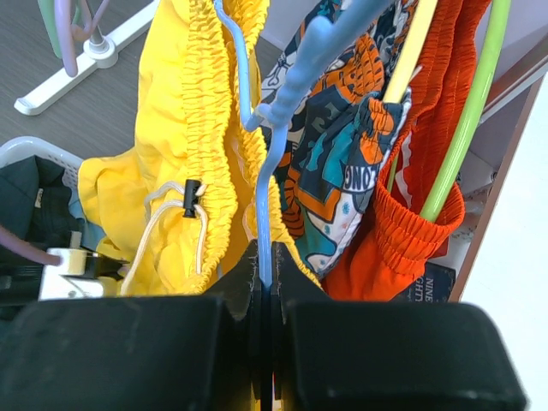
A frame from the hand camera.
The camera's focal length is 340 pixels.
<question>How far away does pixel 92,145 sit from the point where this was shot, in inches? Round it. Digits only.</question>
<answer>24</answer>
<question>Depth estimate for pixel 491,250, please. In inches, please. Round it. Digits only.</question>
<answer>13</answer>
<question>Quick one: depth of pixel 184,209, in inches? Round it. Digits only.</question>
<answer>8</answer>
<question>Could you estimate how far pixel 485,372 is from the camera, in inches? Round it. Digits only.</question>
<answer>1</answer>
